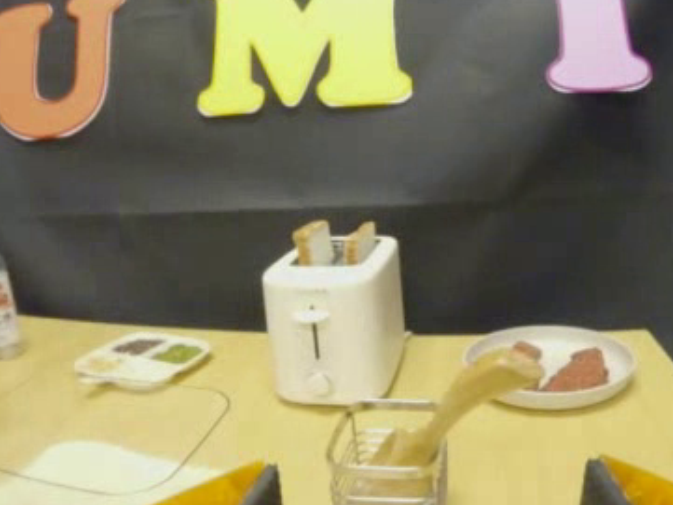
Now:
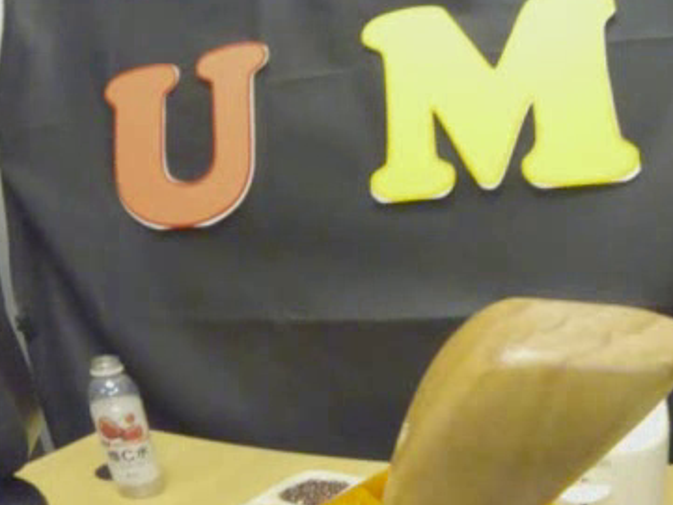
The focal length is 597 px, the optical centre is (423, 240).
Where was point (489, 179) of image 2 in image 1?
[290, 99]
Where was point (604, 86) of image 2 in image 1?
[389, 28]
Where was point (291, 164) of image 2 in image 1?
[136, 86]
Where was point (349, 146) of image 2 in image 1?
[183, 72]
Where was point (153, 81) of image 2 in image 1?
[30, 16]
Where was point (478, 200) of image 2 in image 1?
[281, 116]
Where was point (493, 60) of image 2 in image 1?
[302, 5]
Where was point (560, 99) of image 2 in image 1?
[352, 37]
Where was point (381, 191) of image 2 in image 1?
[205, 107]
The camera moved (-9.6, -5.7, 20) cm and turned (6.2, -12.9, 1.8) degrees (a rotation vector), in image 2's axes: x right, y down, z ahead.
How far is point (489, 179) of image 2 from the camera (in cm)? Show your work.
Match in image 1: (290, 99)
Lens distortion: too large to triangulate
Depth by eye ~ 76.9 cm
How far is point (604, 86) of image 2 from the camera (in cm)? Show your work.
Match in image 1: (389, 28)
Lens distortion: too large to triangulate
Depth by eye ~ 72.9 cm
